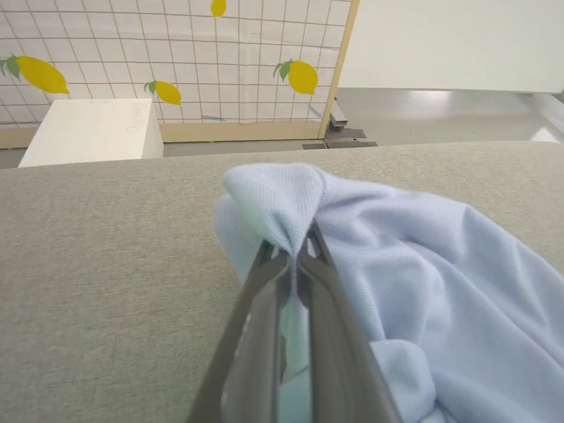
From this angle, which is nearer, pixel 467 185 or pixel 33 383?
pixel 33 383

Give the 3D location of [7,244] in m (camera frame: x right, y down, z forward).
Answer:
(-0.190, 0.023, 0.193)

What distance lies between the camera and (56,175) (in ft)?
0.800

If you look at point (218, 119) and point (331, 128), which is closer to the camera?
point (218, 119)

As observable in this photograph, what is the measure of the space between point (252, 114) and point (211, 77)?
0.152 m

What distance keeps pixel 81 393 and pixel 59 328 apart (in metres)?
0.041

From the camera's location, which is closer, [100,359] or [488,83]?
[100,359]

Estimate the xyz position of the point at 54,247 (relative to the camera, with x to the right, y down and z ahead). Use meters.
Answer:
(-0.157, 0.025, 0.196)

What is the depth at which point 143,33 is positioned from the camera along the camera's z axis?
1.916 ft

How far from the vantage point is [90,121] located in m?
0.627

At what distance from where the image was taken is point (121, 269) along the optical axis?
0.190 m

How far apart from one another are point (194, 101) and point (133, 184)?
0.559 m

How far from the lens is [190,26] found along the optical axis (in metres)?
0.590

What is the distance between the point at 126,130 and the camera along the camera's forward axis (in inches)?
24.32

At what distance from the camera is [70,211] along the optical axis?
0.218m

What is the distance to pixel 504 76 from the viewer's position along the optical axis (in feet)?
3.601

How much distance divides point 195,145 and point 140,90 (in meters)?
0.205

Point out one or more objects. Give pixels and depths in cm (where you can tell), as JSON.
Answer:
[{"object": "garment", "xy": [466, 282]}, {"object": "grey counter", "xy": [55, 265], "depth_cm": 18.7}]
